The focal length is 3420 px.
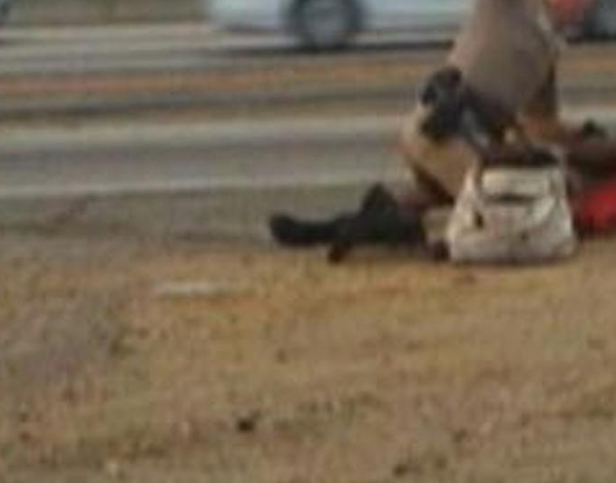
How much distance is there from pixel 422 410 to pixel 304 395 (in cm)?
54

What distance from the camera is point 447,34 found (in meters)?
31.1

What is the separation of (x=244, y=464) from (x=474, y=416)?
3.29 feet

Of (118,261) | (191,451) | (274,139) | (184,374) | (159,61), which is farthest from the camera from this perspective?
(159,61)

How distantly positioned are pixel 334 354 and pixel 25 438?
1.99 meters

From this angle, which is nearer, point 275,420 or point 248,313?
point 275,420

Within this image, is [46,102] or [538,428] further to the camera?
[46,102]

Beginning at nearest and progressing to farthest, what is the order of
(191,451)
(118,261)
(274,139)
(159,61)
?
(191,451)
(118,261)
(274,139)
(159,61)

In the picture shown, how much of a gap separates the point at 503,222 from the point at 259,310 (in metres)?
1.39

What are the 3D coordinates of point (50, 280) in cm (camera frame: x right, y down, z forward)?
(-109, 16, 1445)

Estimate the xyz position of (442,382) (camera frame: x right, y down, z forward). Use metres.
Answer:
(0.42, 0.44, 10.63)

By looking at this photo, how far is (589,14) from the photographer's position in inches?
1042

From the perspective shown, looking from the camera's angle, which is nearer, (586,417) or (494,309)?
(586,417)

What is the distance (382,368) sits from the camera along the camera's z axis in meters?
11.0

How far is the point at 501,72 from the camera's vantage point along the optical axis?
1472 cm

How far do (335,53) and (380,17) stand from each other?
20.8 inches

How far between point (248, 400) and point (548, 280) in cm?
316

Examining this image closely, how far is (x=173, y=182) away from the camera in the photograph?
63.7 feet

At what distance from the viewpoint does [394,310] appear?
12.5 m

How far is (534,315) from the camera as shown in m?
12.3

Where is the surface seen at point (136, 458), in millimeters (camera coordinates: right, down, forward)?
(-464, 588, 9262)

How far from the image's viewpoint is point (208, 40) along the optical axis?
114 feet

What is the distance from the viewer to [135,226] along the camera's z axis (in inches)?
681
